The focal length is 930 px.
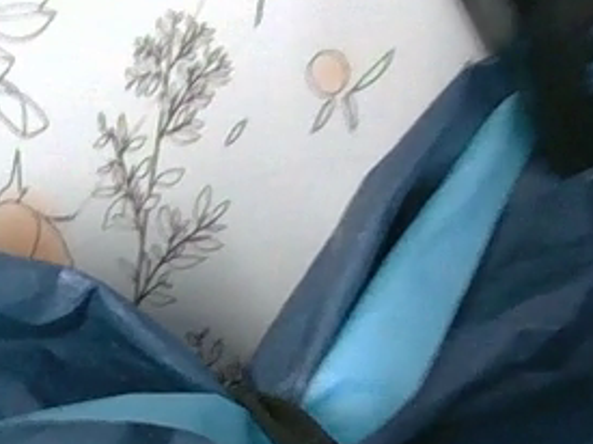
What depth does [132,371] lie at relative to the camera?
13.6cm

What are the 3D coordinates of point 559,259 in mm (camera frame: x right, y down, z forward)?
(47, 7, 162)

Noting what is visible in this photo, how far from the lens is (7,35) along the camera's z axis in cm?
16.2

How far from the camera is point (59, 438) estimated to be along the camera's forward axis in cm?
12.4

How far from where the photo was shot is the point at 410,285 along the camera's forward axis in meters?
0.141

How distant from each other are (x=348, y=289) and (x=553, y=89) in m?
0.043

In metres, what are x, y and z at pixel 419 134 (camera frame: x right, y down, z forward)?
(0.021, -0.015, 0.153)

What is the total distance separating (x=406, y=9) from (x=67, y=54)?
2.58 inches

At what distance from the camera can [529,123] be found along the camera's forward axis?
0.150m

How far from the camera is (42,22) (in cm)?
16.3

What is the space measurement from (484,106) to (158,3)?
62 mm

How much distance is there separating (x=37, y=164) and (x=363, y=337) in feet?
0.217

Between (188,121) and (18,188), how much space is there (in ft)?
0.104

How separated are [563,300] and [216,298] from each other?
0.202 feet

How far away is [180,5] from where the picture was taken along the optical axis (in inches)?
6.67

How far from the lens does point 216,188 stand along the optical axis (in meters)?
0.170

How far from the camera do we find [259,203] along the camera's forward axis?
0.564 feet

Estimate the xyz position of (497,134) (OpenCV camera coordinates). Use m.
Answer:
(0.033, -0.015, 0.152)
